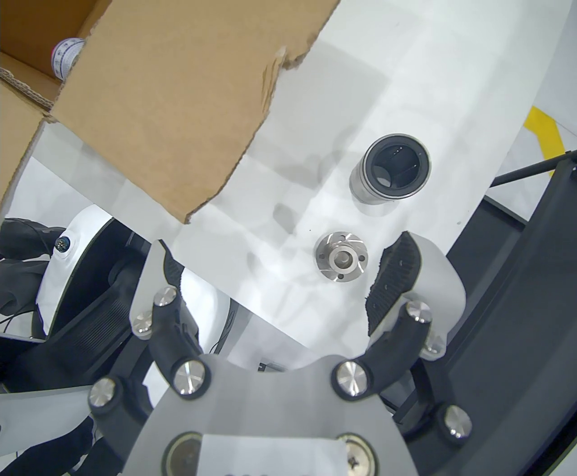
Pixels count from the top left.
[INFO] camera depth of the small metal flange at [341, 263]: 9.1in
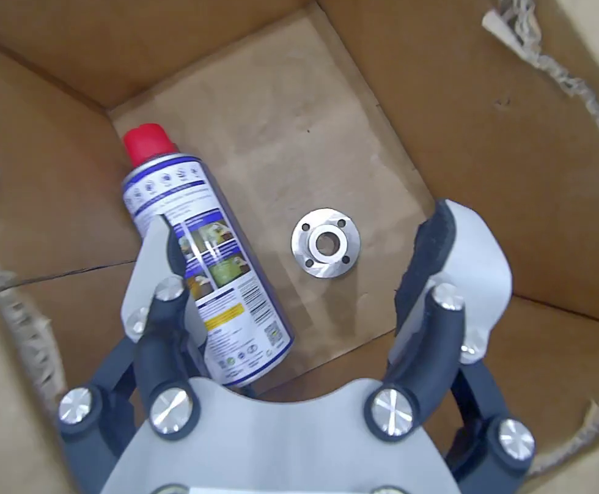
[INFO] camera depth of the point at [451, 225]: 3.4in
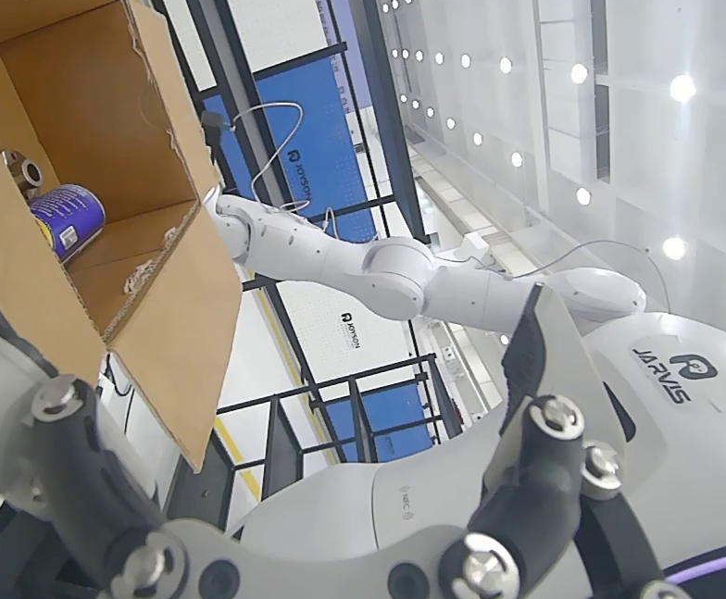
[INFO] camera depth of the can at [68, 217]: 15.0in
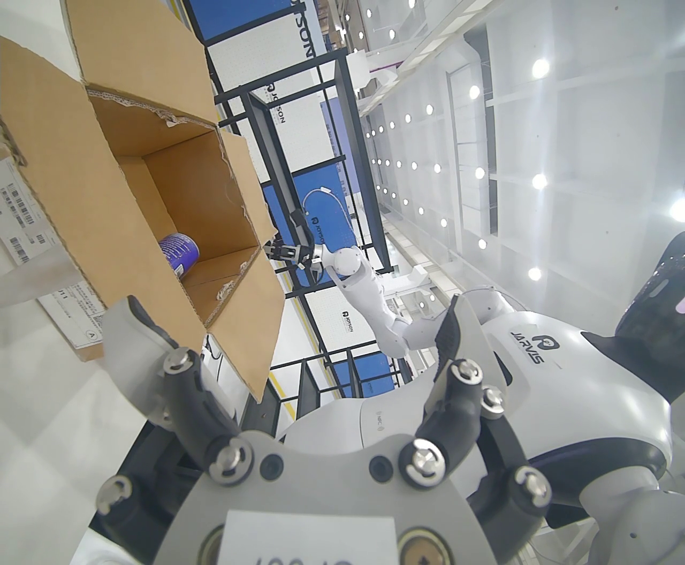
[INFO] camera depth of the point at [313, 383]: 72.6in
